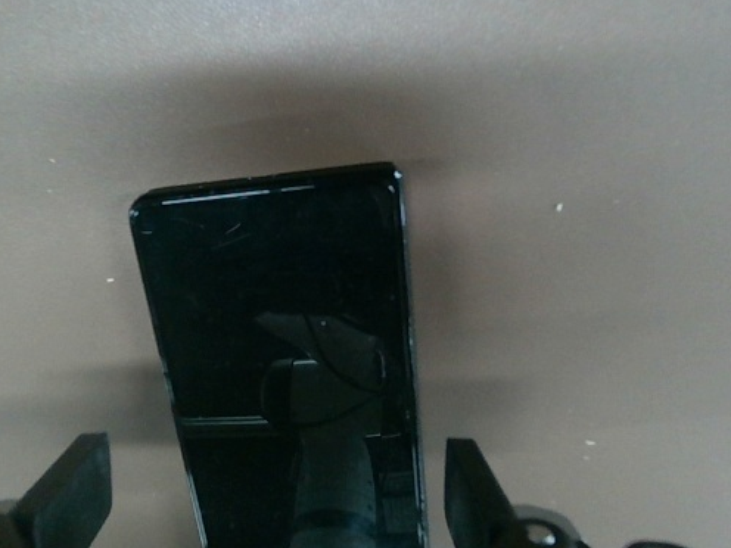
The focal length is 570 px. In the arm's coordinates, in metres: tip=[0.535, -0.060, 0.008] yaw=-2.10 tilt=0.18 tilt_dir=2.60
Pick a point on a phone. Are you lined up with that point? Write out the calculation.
Phone: pixel (282, 388)
Going straight down, the gripper lands at: (283, 451)
Error right in the image ≈ 0.000 m
Error up in the image ≈ 0.022 m
Image right, in the arm's axes = (cos(yaw), sin(yaw)) = (cos(-2.10), sin(-2.10)) = (-0.505, -0.863)
Image up, in the arm's axes = (-sin(yaw), cos(yaw)) = (0.863, -0.505)
Move = error right × image right + error up × image up = 0.000 × (-0.505, -0.863) + 0.022 × (0.863, -0.505) = (0.019, -0.011) m
Goal = tip + move = (0.535, -0.060) + (0.019, -0.011) = (0.554, -0.071) m
Length of the move = √(0.019² + (-0.011)²) = 0.022 m
Lined up (within 0.02 m)? 0.022 ≥ 0.02, so no
